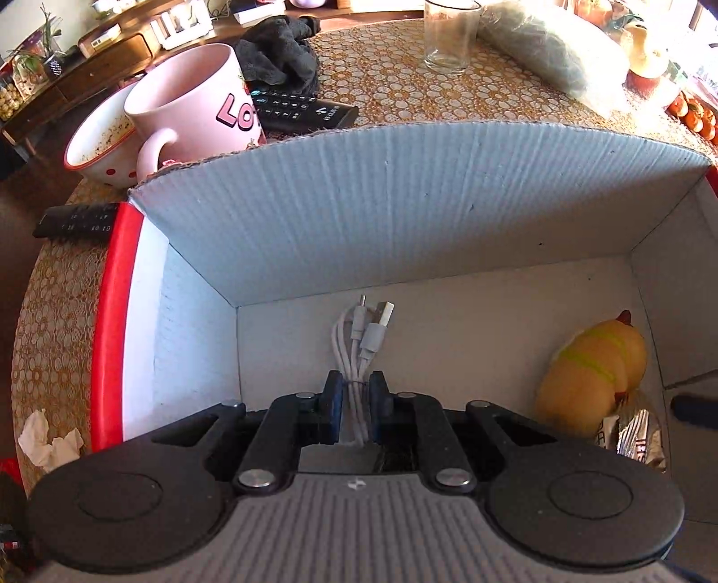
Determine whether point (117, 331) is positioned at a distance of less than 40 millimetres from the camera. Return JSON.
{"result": false}
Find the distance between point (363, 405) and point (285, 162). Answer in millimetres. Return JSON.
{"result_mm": 109}
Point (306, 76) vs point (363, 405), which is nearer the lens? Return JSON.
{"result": "point (363, 405)"}
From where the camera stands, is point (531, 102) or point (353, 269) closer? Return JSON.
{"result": "point (353, 269)"}
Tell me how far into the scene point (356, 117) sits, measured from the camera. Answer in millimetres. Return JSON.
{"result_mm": 244}
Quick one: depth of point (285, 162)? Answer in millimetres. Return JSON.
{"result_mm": 100}
